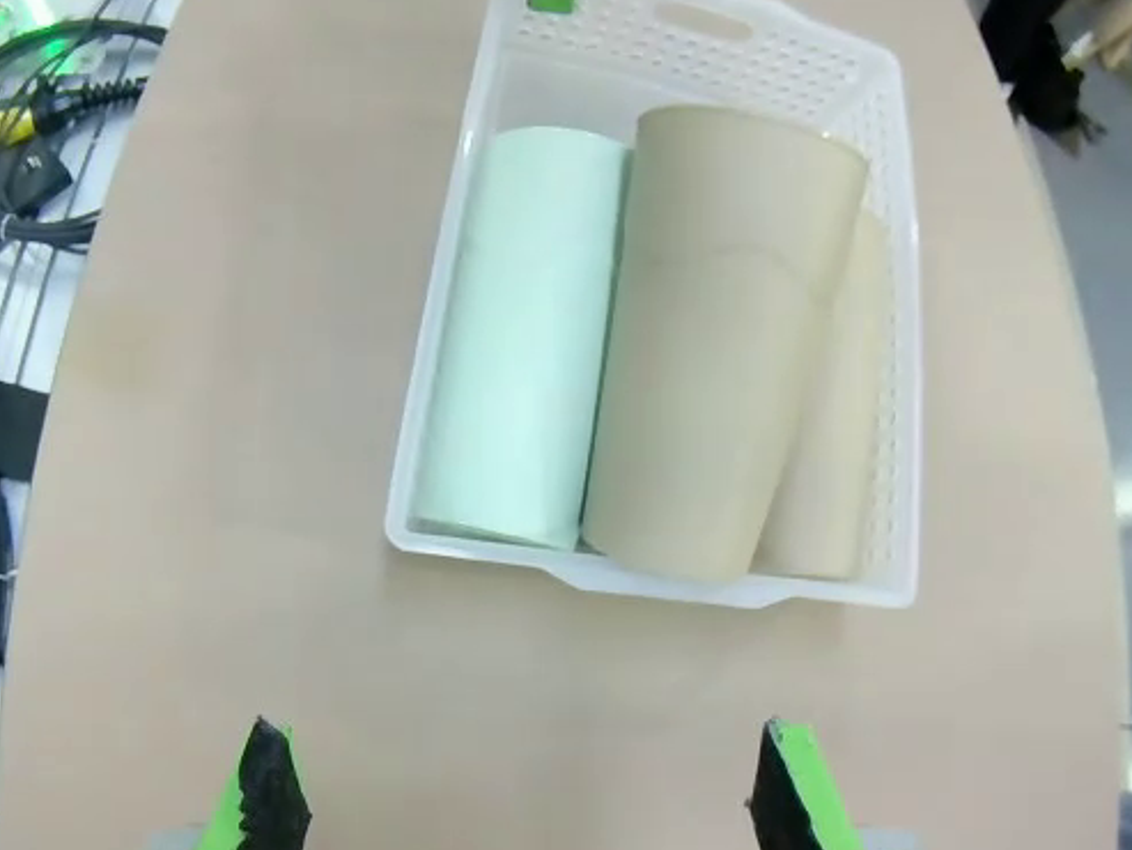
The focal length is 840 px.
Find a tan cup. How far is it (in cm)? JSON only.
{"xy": [722, 371], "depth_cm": 26.6}
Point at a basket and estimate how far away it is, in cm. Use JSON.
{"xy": [882, 350], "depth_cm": 34.4}
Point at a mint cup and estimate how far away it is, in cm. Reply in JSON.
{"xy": [520, 334], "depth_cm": 30.0}
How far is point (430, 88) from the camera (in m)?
0.429
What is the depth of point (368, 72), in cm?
42.7
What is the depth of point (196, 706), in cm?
32.5
